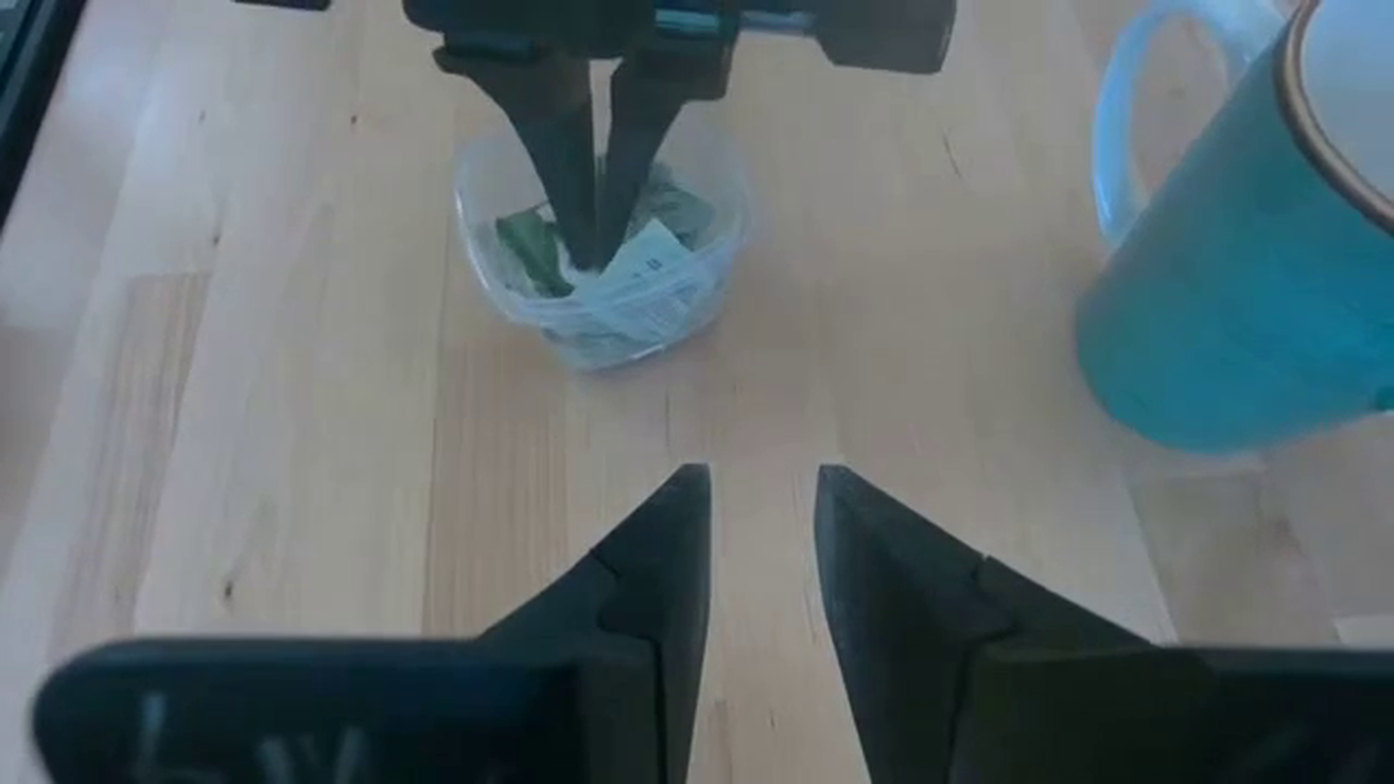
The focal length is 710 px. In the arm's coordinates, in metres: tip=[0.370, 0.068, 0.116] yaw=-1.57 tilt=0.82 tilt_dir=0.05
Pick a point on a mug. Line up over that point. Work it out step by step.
Mug: at (1236, 305)
Where the gripper would land: (748, 626)
Error right in the image ≈ 0.124 m
Error up in the image ≈ 0.067 m
Image right, in the arm's axes = (cos(yaw), sin(yaw)) = (cos(-1.57), sin(-1.57)) = (0.001, -1.000)
Image up, in the arm's axes = (-sin(yaw), cos(yaw)) = (1.000, 0.001)
Move = error right × image right + error up × image up = 0.124 × (0.001, -1.000) + 0.067 × (1.000, 0.001) = (0.067, -0.124) m
New position = tip + move = (0.370, 0.068) + (0.067, -0.124) = (0.437, -0.056) m
Distance to move = √(0.067² + (-0.124)²) = 0.141 m
Lined up before the move (within 0.02 m)? 0.141 ≥ 0.02, so no
